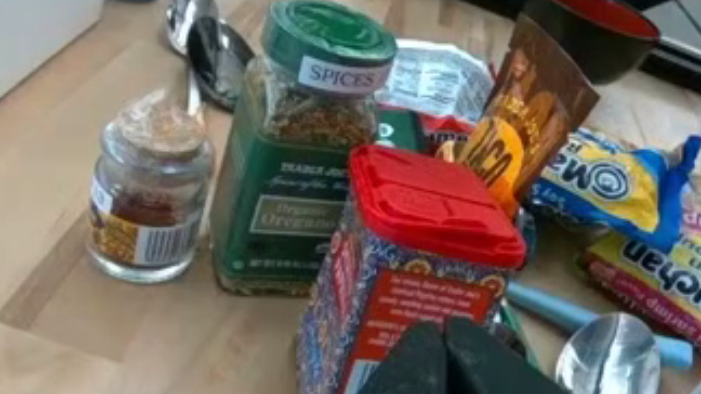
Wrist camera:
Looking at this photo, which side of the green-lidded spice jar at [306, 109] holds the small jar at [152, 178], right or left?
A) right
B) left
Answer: B
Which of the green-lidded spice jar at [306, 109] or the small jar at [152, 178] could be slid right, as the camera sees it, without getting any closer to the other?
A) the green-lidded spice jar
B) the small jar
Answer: A
